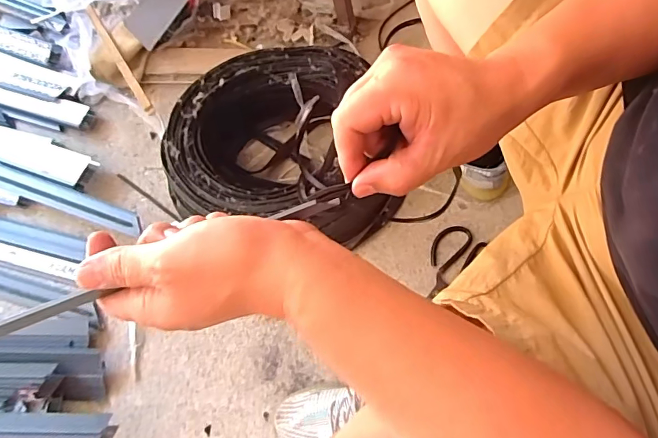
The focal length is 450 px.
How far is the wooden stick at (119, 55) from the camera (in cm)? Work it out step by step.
Edge pixels: (87, 7), (151, 114)
Actual span ≈ 25.9 cm
Span in the image = √((151 - 87)² + (114 - 7)²) = 125 px
Depth = focal length × actual span / span in the image = 450 × 25.9 / 125 = 93.2 cm
